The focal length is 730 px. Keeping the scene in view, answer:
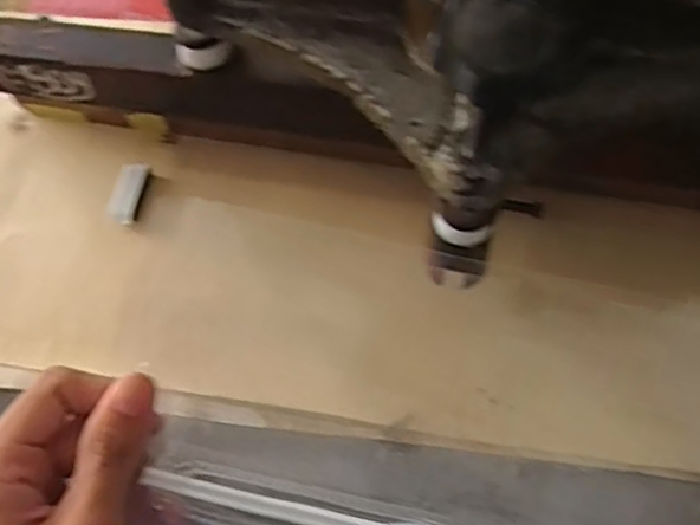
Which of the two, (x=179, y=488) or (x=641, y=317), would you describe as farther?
(x=641, y=317)

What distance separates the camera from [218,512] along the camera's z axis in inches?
10.11

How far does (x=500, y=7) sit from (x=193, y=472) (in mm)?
182

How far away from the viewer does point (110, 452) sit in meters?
0.25

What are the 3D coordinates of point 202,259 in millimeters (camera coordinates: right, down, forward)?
(-71, -1, 348)

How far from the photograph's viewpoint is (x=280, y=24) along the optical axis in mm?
277

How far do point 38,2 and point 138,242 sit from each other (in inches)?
7.50

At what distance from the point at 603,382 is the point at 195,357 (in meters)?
0.18

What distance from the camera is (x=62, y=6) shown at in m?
0.43

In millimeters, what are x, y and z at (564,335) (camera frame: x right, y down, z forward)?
(94, 32, 319)

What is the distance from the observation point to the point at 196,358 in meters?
0.32

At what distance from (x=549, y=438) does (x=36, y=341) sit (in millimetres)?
231

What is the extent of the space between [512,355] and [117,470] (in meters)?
0.17

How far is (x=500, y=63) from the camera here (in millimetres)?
182

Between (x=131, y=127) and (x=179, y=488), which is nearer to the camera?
(x=179, y=488)

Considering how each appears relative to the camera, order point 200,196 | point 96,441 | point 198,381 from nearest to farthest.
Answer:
point 96,441, point 198,381, point 200,196

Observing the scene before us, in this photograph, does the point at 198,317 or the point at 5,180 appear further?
the point at 5,180

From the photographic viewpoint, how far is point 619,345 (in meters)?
0.32

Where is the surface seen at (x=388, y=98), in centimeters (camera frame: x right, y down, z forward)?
(1.4, -5.9, 26.1)

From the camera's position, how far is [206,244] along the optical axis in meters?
0.35

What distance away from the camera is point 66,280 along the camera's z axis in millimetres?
344

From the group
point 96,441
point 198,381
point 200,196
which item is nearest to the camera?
point 96,441
